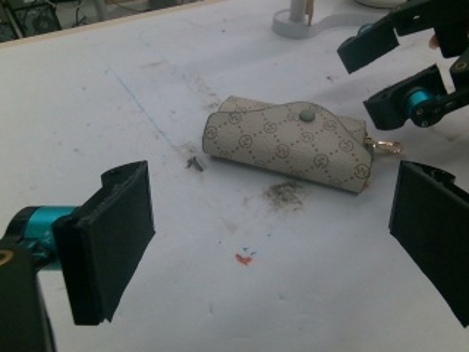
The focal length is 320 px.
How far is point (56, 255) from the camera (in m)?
0.07
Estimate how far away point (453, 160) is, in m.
0.23
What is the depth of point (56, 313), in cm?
15.1
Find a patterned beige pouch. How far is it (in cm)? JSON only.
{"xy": [289, 138], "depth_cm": 20.1}
